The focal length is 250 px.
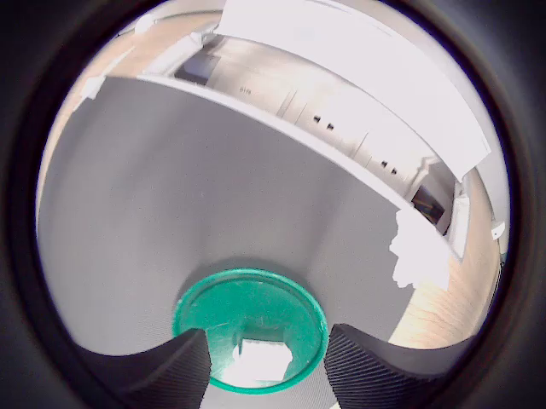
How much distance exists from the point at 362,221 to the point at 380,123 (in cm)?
13.8

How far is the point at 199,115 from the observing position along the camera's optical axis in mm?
126

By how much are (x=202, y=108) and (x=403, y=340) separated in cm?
21.7

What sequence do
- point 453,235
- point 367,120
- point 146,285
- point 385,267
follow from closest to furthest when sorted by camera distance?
point 146,285, point 385,267, point 453,235, point 367,120

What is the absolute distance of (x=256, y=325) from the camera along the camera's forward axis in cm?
11.2

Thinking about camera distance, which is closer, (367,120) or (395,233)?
(395,233)

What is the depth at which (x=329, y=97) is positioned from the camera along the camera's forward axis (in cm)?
21.2

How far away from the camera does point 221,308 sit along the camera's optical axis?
0.111 m

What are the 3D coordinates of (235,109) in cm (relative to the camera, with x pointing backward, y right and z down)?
(-13.0, -2.3, -6.0)

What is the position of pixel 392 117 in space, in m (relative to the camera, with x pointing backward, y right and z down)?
(-0.193, 0.118, -0.095)

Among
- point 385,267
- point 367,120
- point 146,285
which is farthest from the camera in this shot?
point 367,120

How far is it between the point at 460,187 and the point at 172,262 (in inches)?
10.67

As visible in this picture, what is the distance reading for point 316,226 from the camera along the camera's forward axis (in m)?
0.127

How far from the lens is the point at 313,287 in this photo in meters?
0.122

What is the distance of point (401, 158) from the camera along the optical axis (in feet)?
0.750

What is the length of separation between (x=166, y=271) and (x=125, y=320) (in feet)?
0.177

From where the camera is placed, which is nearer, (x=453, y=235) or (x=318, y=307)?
(x=318, y=307)

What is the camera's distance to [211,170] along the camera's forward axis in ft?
0.402

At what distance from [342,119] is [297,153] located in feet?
0.420

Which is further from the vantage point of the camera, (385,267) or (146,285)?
(385,267)

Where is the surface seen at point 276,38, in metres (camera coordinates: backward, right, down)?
(-0.154, 0.001, -0.155)

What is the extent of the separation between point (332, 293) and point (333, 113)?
0.181 m

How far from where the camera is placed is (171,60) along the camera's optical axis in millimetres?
141
